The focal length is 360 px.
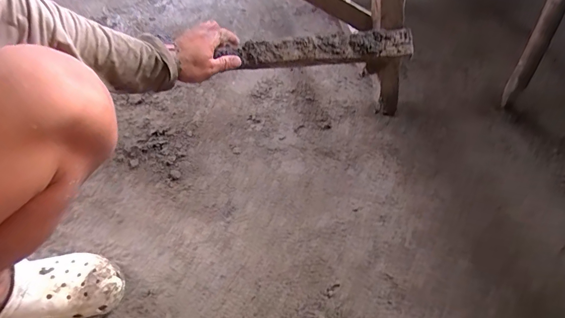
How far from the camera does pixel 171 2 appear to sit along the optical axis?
111.1 centimetres

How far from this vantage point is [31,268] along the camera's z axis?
565 mm

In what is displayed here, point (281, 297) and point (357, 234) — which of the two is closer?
point (281, 297)

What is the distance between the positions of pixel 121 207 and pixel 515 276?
0.75m

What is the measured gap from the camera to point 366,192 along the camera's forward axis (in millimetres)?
767

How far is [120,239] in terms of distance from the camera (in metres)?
0.68

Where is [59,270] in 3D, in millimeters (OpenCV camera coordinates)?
(-358, 178, 585)

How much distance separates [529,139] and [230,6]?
88.9cm

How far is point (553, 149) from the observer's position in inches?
32.85

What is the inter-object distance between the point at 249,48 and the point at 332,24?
46.6 cm

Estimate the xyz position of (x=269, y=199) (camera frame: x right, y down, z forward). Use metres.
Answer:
(-0.026, 0.082, 0.739)

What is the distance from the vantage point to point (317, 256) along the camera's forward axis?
2.225 feet

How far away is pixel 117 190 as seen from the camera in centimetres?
72.4

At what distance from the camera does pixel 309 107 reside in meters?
0.92

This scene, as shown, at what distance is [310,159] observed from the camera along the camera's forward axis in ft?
2.68

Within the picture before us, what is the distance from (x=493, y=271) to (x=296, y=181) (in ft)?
1.32

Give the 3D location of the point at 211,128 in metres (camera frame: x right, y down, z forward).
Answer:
(-0.165, -0.071, 0.847)

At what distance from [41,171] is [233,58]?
0.35m

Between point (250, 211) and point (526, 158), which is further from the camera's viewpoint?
point (526, 158)

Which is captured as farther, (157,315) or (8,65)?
(157,315)

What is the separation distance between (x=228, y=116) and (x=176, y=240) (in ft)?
1.08

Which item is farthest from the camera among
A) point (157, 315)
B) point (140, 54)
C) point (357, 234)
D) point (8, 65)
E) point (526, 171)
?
point (526, 171)

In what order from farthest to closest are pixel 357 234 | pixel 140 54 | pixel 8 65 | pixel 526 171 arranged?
pixel 526 171 > pixel 357 234 > pixel 140 54 > pixel 8 65
